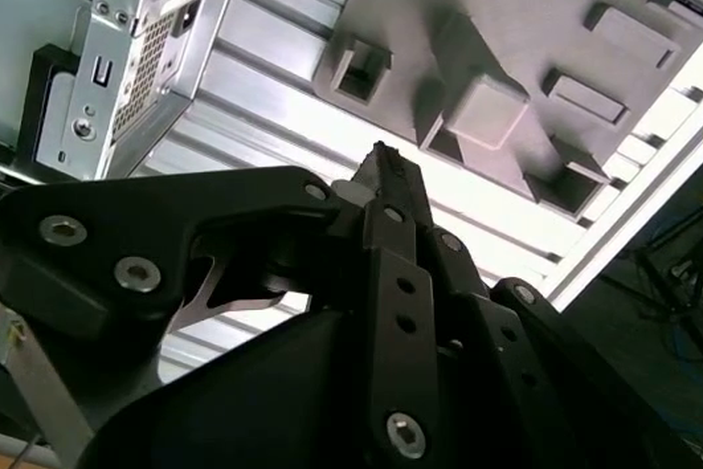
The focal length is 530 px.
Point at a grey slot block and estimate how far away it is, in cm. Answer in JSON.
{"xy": [609, 23], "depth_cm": 32.1}
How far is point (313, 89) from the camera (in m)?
0.370
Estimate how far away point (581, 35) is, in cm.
33.6
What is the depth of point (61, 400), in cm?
6.9
